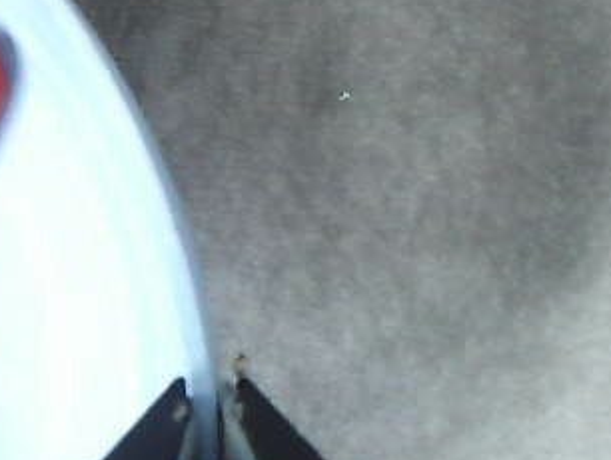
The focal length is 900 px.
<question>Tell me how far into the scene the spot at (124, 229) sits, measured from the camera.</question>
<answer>Looks like 15.1 cm.</answer>
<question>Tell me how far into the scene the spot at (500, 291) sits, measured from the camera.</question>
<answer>Looks like 22.3 cm.</answer>
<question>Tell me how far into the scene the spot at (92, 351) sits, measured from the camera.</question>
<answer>Looks like 15.9 cm.</answer>
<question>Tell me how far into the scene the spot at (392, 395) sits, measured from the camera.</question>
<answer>Looks like 23.4 cm.</answer>
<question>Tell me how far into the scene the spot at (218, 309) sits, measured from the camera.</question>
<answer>Looks like 25.8 cm.</answer>
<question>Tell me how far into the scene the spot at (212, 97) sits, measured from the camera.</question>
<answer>Looks like 26.0 cm.</answer>
